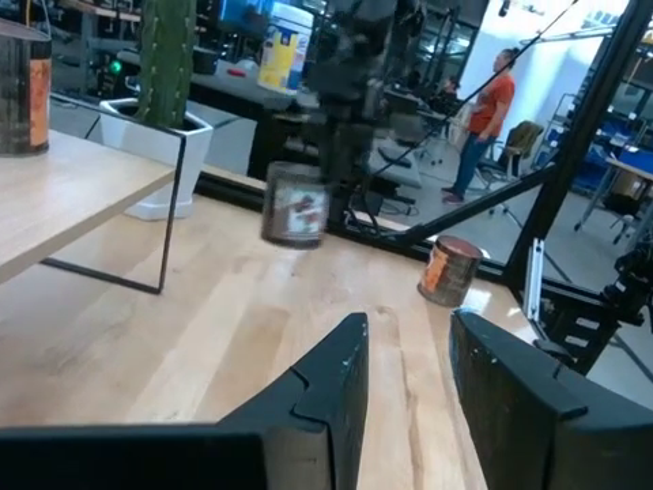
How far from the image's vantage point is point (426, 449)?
0.389m

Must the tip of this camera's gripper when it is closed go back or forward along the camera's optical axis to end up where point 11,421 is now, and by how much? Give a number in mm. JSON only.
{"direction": "forward", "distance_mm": 214}

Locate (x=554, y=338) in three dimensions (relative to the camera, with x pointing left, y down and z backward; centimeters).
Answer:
(-44.6, 18.3, -82.1)

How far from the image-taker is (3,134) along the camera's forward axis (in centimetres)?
34.8

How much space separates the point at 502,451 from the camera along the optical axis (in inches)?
2.89

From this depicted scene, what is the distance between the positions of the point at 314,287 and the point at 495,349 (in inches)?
20.86

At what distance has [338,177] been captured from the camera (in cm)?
50.1

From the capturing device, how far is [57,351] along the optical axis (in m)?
0.388

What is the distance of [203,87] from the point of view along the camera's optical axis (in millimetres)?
1089

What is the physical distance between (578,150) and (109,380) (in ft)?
2.400

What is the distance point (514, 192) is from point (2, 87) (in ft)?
2.263

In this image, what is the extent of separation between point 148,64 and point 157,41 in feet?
0.106

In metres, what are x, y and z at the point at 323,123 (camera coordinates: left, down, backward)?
(0.003, -0.134, -0.488)

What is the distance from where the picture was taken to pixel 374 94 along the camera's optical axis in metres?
0.468

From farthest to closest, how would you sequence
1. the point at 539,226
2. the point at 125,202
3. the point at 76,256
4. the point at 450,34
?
the point at 450,34, the point at 539,226, the point at 76,256, the point at 125,202

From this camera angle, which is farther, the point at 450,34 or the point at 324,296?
the point at 450,34

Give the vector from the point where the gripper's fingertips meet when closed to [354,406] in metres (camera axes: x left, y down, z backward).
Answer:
(0.015, 0.009, 0.029)

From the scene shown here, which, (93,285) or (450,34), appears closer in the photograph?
(93,285)

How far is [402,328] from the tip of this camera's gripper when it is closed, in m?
0.478

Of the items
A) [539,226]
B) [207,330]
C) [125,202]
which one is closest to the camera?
[125,202]

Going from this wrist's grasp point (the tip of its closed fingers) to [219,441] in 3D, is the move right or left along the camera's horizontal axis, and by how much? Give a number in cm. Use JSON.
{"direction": "left", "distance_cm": 2.8}

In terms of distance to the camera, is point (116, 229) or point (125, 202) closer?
point (125, 202)

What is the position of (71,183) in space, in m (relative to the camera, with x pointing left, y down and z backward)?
(0.190, -0.046, -0.347)

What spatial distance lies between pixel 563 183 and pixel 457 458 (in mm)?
533

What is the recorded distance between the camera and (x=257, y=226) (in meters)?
0.742

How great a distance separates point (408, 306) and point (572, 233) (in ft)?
16.686

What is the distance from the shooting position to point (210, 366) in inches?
16.46
